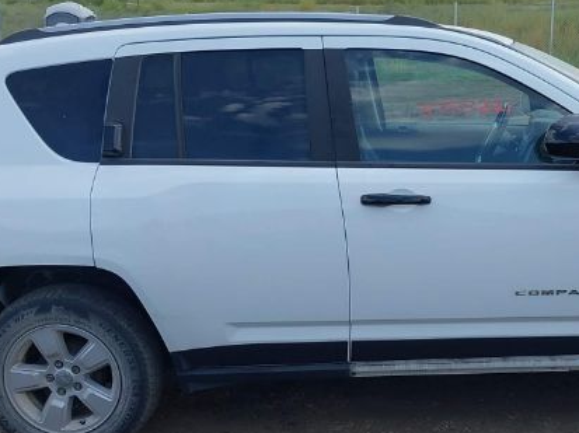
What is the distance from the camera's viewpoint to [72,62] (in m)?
4.81

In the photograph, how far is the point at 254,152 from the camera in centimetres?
464

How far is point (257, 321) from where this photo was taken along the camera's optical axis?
464 cm

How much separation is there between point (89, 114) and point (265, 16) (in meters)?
0.98

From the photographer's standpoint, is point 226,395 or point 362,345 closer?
point 362,345

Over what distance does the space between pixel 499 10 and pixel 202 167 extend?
25.7 m

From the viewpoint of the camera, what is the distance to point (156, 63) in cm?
476

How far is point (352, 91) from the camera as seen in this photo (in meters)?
4.66

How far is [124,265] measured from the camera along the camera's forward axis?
4612 mm

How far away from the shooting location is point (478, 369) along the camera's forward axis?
4.66 m

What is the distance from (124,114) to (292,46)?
766mm

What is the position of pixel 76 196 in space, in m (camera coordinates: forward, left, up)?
(4.63, 0.87, 0.08)

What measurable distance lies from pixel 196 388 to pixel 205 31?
1.55 metres

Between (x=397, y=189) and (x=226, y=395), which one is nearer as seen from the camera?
(x=397, y=189)

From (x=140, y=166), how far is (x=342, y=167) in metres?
0.84

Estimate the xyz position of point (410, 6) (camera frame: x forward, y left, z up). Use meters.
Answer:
(31.00, -3.43, 5.99)

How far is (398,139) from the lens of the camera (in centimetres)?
463

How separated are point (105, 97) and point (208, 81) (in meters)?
0.44

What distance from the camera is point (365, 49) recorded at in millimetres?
4677

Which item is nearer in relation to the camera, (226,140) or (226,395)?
(226,140)

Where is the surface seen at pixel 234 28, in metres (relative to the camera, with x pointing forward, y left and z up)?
(4.81, 0.23, 0.82)
